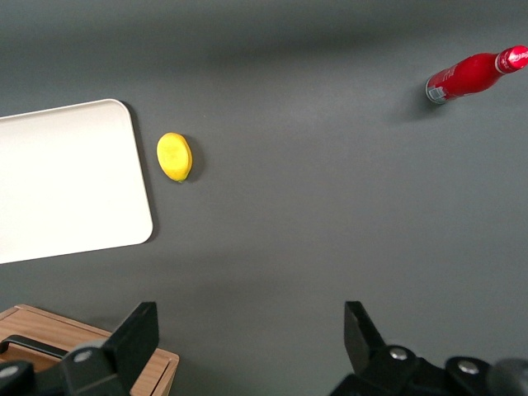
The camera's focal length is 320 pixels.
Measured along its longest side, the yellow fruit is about 8.3 centimeters.
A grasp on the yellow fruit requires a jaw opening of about 5.7 centimeters.
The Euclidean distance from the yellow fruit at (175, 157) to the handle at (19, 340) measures 38.7 centimeters.
